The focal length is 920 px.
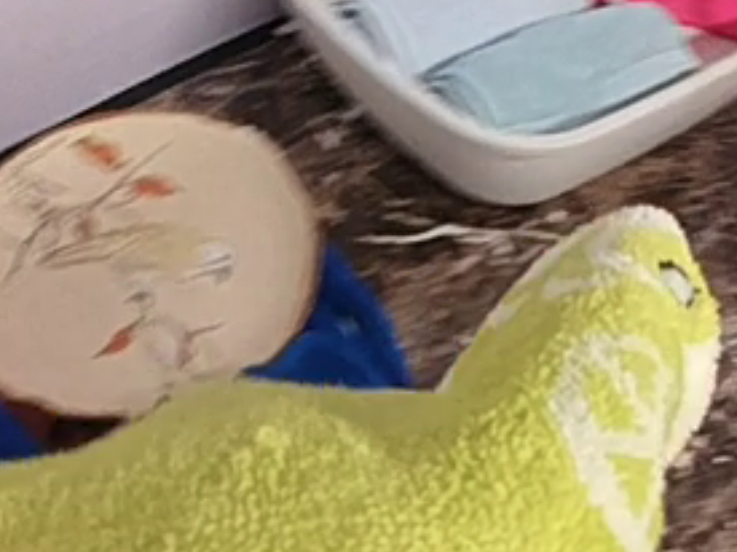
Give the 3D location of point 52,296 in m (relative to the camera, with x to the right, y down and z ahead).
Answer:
(-0.164, 0.011, 0.460)

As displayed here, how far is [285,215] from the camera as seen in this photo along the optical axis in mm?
481

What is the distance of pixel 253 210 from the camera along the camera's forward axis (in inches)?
19.30

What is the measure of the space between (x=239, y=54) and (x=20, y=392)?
28.1 cm

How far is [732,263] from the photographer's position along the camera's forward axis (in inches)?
19.81

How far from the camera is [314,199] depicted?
1.707 feet

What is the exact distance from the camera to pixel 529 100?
48.1 cm

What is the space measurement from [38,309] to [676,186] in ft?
1.225

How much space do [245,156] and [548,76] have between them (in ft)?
0.568

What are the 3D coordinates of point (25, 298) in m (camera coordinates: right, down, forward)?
(-0.178, 0.012, 0.456)

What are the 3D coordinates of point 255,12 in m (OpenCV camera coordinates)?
(-0.081, -0.184, 0.626)

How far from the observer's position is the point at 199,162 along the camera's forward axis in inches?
20.12

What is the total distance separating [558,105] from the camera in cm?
48.7

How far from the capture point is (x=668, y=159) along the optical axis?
551mm

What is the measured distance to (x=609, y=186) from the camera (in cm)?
53.5
